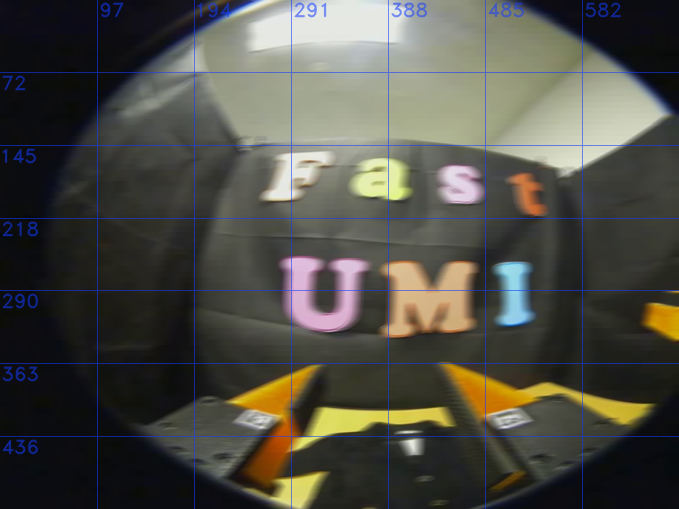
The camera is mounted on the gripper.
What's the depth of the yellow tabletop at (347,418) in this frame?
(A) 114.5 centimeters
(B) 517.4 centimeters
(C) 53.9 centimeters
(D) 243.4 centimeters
C

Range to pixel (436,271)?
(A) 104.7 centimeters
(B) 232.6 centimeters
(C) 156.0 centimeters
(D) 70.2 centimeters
D

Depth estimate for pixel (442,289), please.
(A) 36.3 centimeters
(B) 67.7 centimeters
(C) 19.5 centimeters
B

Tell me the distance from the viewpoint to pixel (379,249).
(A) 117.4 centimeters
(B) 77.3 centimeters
B

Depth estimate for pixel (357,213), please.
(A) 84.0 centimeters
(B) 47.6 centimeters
A

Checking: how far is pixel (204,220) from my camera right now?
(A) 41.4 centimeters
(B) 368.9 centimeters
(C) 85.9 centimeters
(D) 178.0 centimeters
C

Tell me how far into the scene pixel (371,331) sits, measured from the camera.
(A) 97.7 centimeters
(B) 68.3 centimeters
B

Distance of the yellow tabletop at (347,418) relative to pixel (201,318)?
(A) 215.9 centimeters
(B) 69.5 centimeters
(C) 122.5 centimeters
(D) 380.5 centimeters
B

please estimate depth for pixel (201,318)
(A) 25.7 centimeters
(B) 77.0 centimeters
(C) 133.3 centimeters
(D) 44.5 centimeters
B

